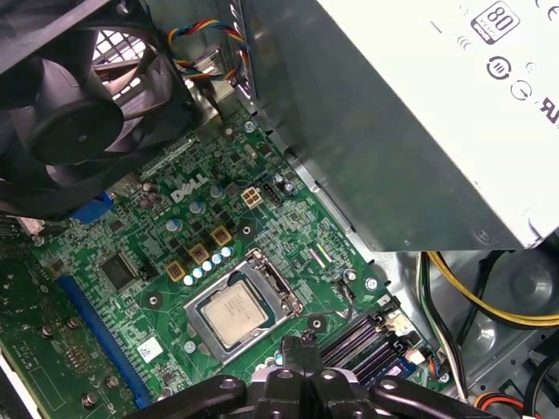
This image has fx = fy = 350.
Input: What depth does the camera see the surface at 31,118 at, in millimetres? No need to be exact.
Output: 118
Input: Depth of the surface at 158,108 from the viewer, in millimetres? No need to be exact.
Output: 166
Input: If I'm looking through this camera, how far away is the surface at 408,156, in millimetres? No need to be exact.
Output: 108
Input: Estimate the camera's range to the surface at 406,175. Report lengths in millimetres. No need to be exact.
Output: 117
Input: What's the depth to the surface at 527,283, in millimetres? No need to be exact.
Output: 234
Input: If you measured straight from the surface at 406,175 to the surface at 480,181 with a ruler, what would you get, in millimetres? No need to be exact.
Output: 31
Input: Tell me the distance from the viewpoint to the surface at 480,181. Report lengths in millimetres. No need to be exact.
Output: 88
